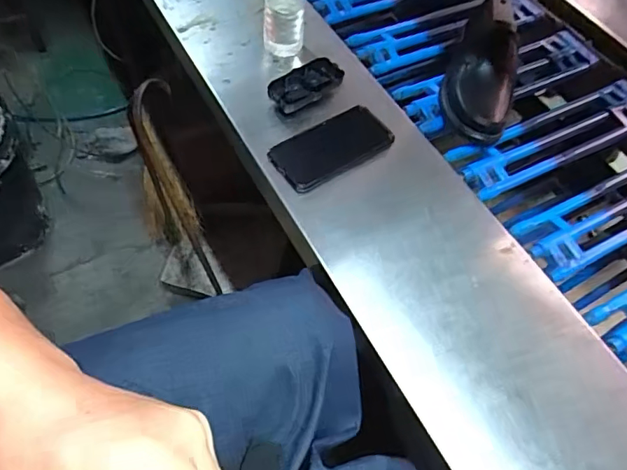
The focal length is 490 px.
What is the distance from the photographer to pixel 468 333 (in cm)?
53.5

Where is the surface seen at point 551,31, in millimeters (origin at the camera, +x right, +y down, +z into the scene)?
(459, -391, 945)

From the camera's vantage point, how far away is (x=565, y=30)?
3.118 ft

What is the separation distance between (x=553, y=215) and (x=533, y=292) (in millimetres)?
170

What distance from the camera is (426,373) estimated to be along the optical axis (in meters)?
0.516

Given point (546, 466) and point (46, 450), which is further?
point (546, 466)

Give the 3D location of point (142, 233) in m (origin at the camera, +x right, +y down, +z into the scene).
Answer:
(-0.485, -0.005, 1.390)

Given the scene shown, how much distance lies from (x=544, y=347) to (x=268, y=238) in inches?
39.34

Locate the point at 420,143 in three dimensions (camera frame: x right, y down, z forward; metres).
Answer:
(0.145, -0.125, 0.668)

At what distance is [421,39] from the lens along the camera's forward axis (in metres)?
0.893

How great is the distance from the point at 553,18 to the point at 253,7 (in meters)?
0.602

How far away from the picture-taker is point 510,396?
0.507 metres

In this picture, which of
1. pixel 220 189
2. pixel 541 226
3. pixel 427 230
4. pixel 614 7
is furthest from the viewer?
pixel 220 189

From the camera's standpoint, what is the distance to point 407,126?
677 millimetres

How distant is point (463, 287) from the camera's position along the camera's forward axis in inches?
22.18

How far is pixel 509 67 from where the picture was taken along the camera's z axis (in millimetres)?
751

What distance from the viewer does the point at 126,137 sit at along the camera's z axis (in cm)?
152.4

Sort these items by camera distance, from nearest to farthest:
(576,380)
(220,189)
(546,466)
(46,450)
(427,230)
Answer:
1. (46,450)
2. (546,466)
3. (576,380)
4. (427,230)
5. (220,189)

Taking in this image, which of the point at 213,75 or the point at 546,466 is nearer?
the point at 546,466

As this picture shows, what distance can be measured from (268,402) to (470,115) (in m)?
0.508

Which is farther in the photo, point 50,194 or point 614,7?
point 50,194

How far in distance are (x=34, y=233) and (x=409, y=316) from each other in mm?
1135

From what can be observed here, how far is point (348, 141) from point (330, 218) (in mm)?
120
